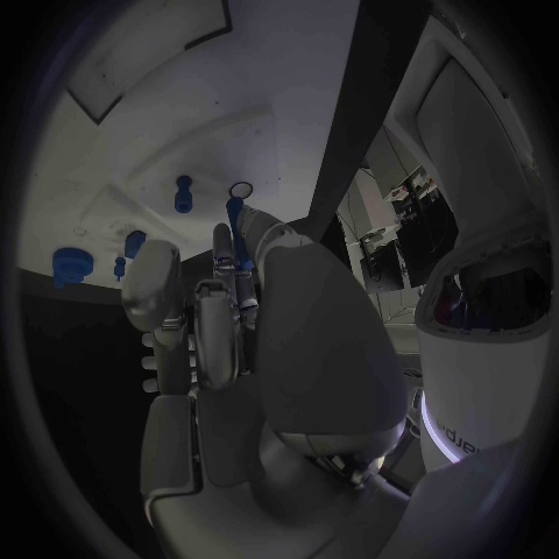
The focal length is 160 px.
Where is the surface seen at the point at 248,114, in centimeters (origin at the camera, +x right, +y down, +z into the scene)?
(-1.7, -8.3, 7.7)

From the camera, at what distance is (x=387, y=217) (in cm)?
130.8

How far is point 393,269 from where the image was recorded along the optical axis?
1251 mm

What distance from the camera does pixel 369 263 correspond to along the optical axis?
1.434m

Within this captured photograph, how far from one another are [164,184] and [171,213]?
0.116ft

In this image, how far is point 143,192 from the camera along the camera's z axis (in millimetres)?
91

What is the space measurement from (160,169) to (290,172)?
0.115 meters

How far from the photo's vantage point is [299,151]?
12.0cm

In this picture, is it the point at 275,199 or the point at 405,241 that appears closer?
the point at 275,199

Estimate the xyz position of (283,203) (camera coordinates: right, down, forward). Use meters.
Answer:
(0.010, -0.076, 0.187)

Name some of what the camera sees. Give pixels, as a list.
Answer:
- board (140, 117)
- peg (236, 225)

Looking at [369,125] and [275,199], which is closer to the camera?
[369,125]

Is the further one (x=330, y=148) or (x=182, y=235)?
(x=182, y=235)

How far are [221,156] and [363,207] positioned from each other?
5.060ft

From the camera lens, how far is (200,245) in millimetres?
208

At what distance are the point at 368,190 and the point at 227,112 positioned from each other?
163.4cm

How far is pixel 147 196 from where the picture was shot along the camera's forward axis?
96 millimetres

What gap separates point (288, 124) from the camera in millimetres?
92
